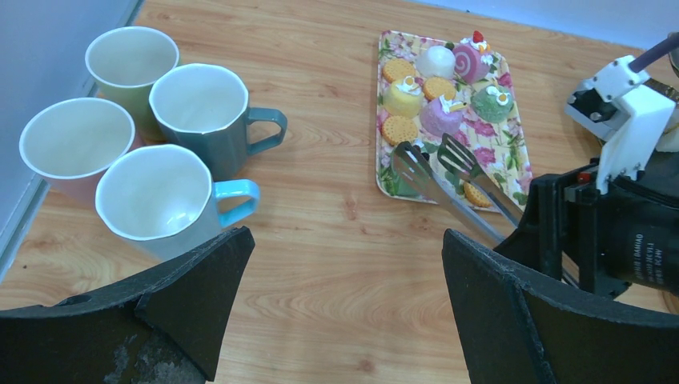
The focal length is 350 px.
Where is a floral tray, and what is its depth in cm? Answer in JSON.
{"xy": [493, 140], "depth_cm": 49.1}
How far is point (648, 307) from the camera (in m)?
0.42
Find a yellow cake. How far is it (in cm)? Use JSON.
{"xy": [403, 95], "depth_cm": 46.2}
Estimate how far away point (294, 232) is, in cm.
38.5
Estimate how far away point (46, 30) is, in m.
0.39
